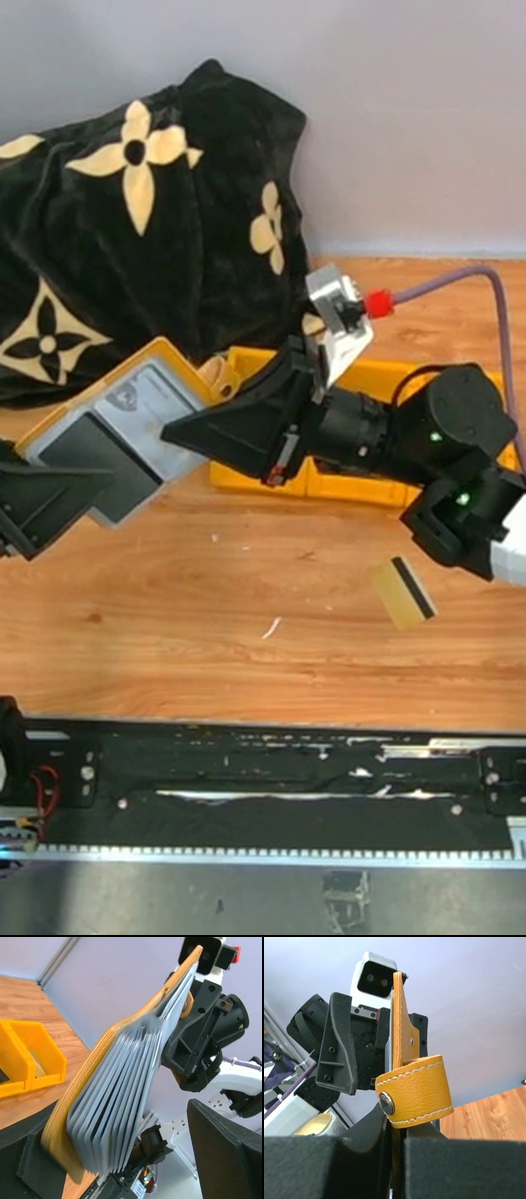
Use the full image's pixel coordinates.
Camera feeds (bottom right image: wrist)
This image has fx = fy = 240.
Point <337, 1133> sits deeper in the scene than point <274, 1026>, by 13.0 cm.
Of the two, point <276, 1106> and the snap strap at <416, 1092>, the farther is point <276, 1106>.
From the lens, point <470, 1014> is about 62.5 cm away.
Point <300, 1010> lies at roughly 31.5 cm from the camera.
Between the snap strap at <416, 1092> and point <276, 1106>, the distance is 40.4 cm.
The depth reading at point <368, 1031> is 27.9 cm.
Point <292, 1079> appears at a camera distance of 74.5 cm.
